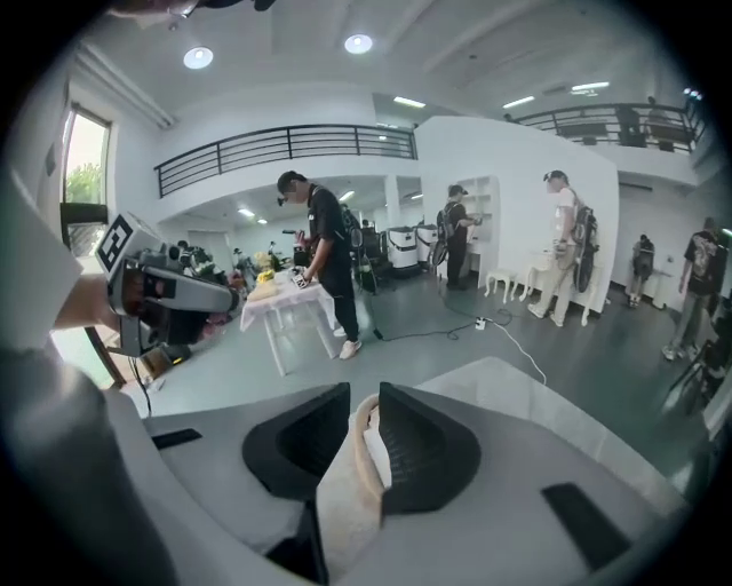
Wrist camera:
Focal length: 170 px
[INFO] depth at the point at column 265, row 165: 2.61 m
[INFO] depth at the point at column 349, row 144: 3.07 m
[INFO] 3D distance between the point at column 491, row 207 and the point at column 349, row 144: 3.19 m
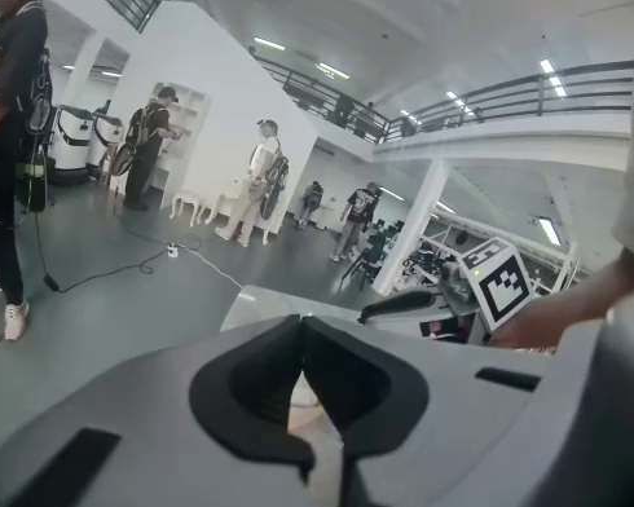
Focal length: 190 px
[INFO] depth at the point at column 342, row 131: 4.28 m
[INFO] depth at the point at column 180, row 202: 2.62 m
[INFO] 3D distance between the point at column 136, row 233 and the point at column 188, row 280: 0.91 m
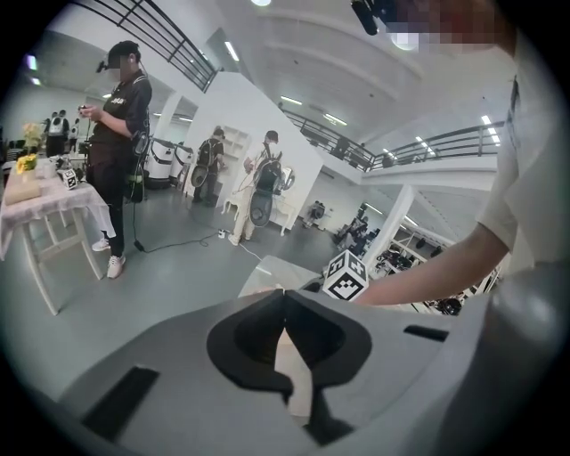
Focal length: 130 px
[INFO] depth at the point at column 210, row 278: 1.29 m
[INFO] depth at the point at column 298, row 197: 3.45 m
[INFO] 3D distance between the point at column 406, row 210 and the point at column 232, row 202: 3.77 m
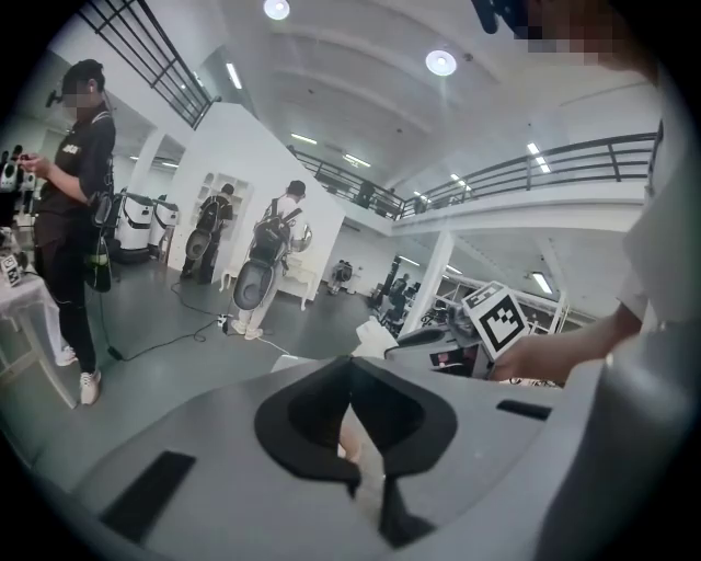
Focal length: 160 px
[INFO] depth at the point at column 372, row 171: 6.87 m
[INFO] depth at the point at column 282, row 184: 2.88 m
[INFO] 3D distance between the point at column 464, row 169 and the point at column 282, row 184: 5.92 m
